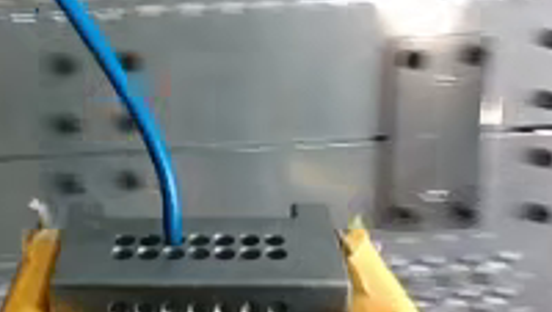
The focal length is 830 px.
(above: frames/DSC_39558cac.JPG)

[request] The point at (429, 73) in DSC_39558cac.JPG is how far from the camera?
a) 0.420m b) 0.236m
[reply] a
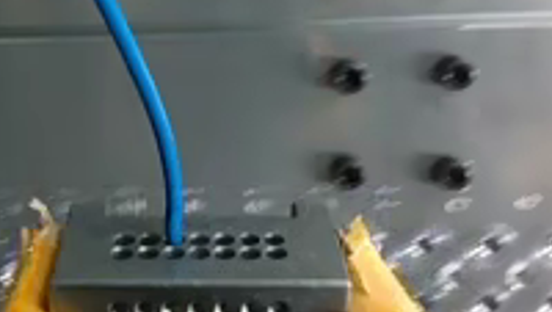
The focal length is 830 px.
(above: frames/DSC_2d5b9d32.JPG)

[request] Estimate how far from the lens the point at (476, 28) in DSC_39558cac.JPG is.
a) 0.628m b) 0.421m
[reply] b
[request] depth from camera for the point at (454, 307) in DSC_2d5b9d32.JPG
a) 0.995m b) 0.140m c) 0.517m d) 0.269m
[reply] d
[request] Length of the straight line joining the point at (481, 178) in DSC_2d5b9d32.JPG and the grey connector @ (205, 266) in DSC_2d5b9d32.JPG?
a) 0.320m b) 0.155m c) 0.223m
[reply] b
